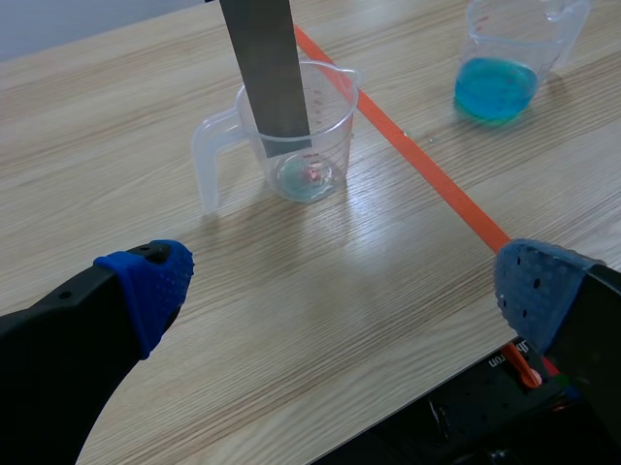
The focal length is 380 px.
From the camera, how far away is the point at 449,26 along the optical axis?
0.487 meters

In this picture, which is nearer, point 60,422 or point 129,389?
point 60,422

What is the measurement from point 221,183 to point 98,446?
8.96 inches

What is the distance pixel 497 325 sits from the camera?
10.60 inches

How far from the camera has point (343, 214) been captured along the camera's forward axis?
13.05 inches

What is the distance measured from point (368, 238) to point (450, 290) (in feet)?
0.249

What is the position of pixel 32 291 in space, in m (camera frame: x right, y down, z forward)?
(-0.232, 0.042, 0.311)

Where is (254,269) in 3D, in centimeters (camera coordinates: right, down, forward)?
(-4.7, 2.4, 30.8)

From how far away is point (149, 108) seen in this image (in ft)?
1.421

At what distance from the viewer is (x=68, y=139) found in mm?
412

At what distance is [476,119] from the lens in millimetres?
386

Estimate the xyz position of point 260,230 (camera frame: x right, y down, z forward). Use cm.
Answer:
(-4.5, -0.9, 32.9)

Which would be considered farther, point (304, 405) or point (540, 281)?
point (304, 405)

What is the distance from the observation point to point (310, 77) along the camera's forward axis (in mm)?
315

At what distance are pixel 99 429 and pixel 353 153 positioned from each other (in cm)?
30.3

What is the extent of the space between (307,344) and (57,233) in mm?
251

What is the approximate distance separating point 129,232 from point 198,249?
70 mm

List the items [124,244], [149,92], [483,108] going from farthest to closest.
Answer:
[149,92] → [483,108] → [124,244]

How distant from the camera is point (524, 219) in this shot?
0.316m

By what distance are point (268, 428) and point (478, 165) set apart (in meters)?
0.286

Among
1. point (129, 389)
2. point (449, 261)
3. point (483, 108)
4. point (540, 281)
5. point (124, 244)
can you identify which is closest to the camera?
point (540, 281)

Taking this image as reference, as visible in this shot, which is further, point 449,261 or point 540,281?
point 449,261

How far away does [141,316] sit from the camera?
0.293 feet
